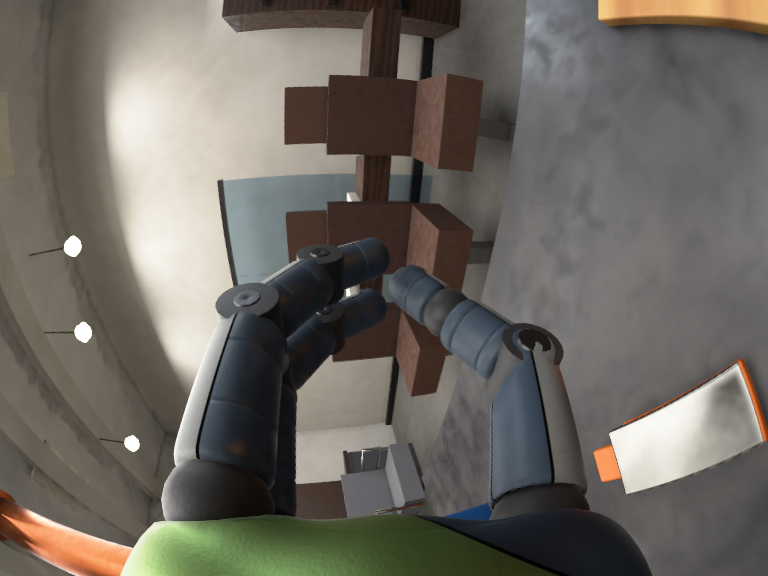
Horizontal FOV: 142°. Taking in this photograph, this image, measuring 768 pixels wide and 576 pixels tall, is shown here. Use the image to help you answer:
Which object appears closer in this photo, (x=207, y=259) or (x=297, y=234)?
(x=297, y=234)

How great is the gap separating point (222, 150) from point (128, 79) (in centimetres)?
128.4

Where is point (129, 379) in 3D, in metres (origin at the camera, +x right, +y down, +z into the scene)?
(-3.699, 1.330, 3.292)

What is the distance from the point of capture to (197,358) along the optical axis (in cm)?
338.0

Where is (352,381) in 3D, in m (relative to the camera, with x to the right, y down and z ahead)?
(-0.435, 1.292, 4.133)

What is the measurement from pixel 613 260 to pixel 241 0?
2.481 meters

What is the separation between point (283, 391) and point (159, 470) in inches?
221.00

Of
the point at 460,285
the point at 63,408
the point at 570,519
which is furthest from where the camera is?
the point at 63,408

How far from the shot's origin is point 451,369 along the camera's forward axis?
244.0cm

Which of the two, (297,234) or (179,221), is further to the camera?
(179,221)

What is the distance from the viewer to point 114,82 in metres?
1.609

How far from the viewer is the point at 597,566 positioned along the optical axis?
0.021 meters

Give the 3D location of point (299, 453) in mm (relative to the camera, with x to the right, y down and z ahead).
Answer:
(-1306, 2558, 4195)

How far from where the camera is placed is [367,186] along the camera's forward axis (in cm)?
183.8

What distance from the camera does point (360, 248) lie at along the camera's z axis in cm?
10.9

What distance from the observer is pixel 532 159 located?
22.4 centimetres

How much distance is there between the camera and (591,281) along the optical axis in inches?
7.01

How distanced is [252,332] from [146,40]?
3361mm

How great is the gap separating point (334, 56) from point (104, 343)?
4.250 metres

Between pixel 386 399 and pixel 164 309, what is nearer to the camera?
pixel 164 309

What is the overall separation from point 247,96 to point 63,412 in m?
3.690

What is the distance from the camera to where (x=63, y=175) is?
5.987 ft

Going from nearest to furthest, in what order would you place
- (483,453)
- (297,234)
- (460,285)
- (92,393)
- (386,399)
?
(483,453)
(460,285)
(297,234)
(92,393)
(386,399)
